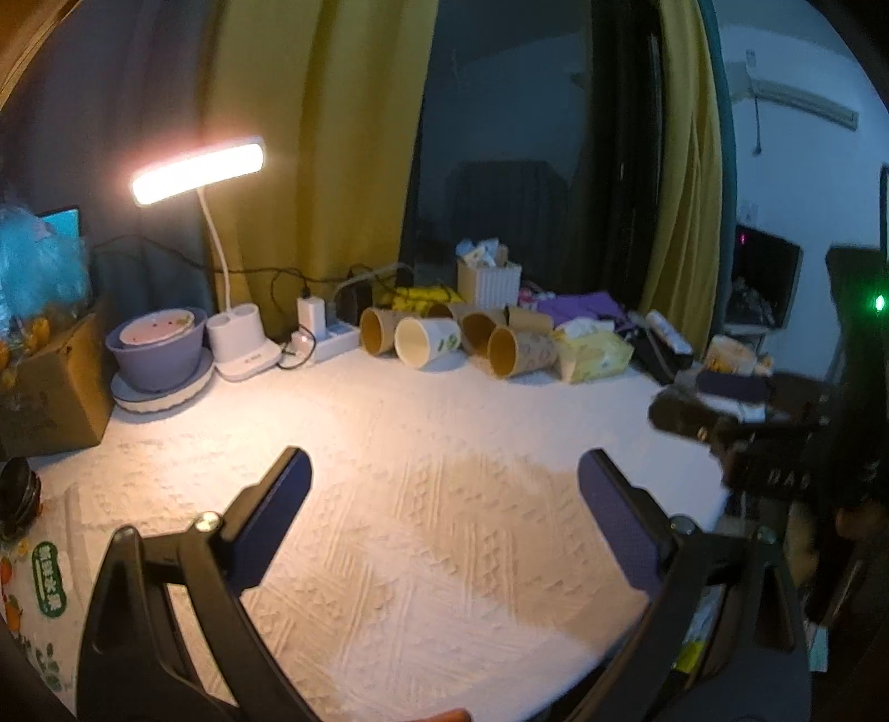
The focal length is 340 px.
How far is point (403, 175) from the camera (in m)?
0.505
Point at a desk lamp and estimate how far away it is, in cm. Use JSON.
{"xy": [242, 349], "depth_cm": 45.6}
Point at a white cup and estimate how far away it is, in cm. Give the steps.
Position in the image: (421, 339)
Edge pixels: (395, 343), (459, 344)
Apparent size = sqrt((459 - 395)^2 + (344 - 343)^2) = 64 px
Physical size: about 9.8 cm
Depth = focal length * physical size / apparent size = 340 * 9.8 / 64 = 52.1 cm
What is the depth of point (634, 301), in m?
1.092
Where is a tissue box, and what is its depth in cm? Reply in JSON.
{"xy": [600, 354], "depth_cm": 46.8}
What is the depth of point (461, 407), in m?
0.418
